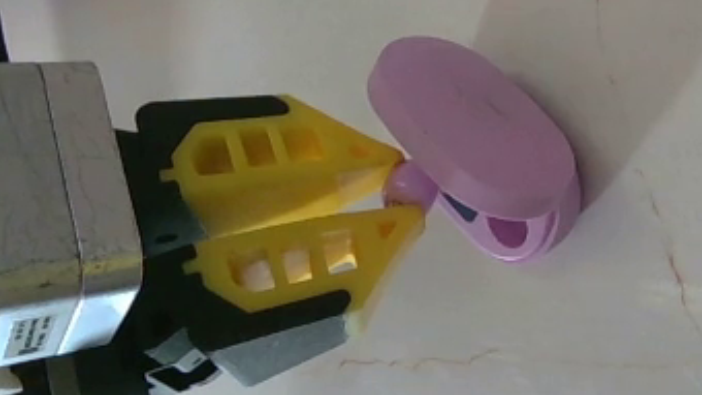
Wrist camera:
The actual length of the case is close to 0.070 meters.
